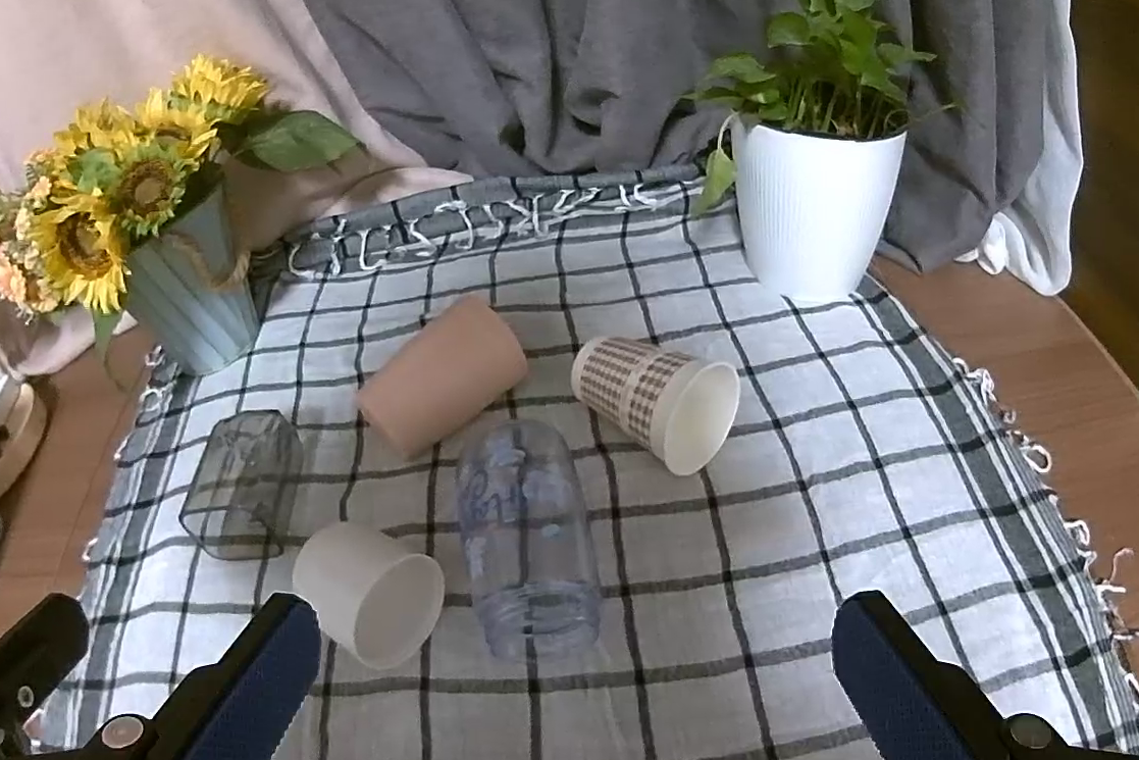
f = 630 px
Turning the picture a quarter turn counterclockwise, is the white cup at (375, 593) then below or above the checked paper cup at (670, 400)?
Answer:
below
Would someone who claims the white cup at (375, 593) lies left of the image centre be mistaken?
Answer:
no
